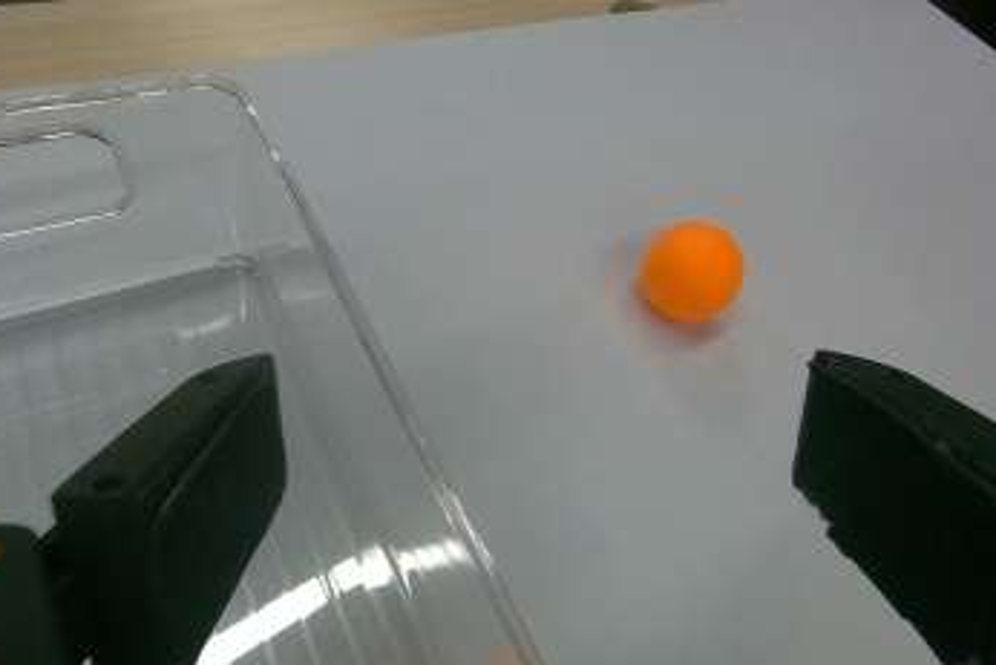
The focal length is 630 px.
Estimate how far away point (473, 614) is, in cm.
18.5
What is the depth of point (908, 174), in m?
0.360
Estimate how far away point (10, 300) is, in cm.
21.2
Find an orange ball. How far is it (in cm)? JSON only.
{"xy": [692, 280], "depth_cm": 23.9}
